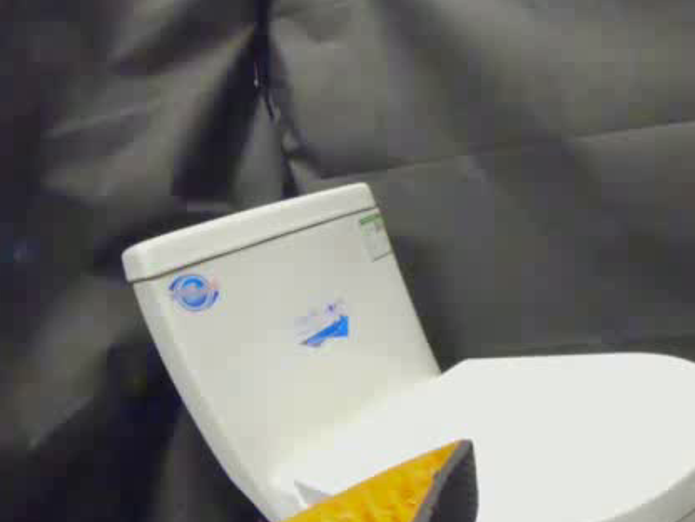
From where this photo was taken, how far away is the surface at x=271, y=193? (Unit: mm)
944mm

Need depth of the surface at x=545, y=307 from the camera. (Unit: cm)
80.8cm

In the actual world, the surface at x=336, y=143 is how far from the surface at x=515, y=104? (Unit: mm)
331mm

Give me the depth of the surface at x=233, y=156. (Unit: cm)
93.8cm

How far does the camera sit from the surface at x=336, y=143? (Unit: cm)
95.5cm

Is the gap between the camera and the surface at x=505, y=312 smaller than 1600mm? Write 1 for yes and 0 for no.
1

